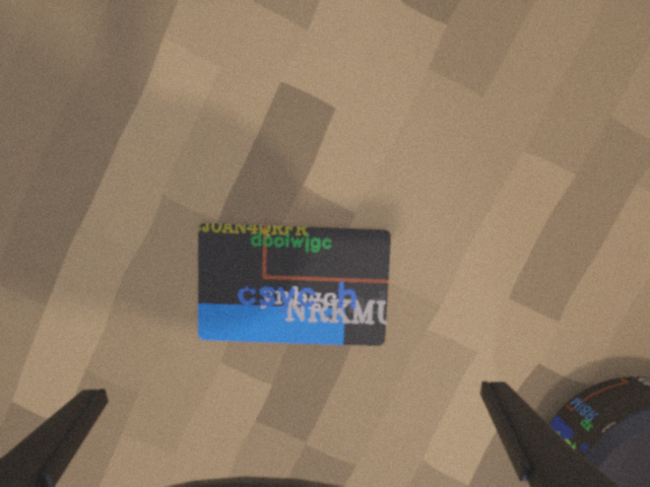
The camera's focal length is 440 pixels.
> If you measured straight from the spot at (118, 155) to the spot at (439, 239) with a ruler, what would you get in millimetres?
146 mm
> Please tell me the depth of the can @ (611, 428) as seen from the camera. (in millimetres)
178 mm
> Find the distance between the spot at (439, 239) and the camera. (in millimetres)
199 mm
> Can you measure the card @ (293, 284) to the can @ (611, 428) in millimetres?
143 mm
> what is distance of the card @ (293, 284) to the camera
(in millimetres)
200 mm
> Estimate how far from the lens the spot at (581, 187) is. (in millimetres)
196 mm
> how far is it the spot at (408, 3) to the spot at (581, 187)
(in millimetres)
110 mm
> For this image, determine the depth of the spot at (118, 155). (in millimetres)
193 mm
